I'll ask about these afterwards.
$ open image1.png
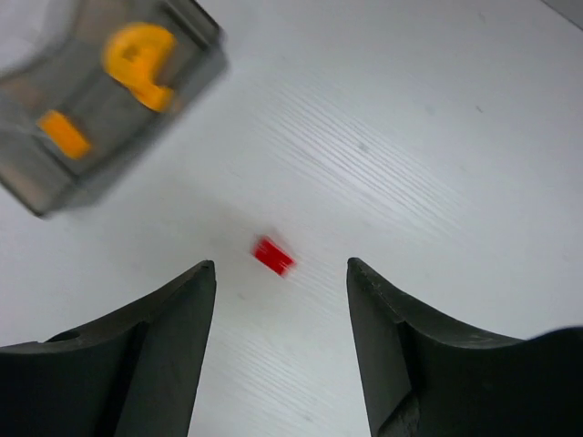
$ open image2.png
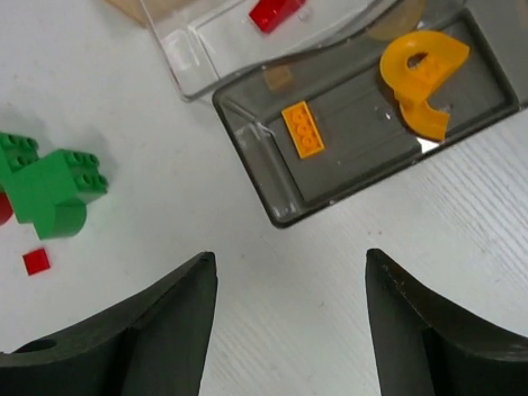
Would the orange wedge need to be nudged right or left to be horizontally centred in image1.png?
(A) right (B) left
A
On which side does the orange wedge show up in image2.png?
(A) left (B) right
B
